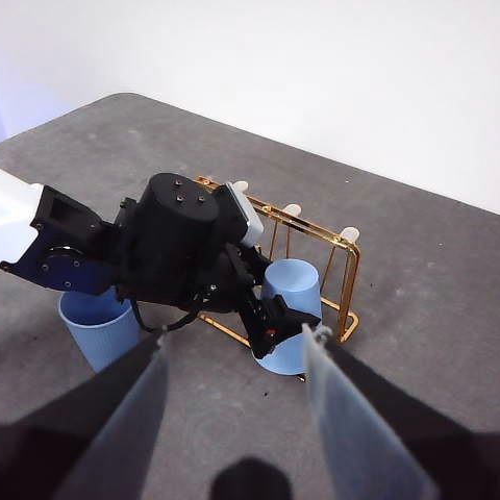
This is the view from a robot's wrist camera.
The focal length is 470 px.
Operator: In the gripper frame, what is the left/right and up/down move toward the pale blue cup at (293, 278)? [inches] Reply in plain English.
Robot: To center the pale blue cup at (293, 278) on the tool axis, the gripper moves 1.9 in to the right and 4.9 in down.
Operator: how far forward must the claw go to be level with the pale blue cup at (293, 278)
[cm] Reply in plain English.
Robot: The gripper's remaining advance to be level with the pale blue cup at (293, 278) is 30.7 cm.
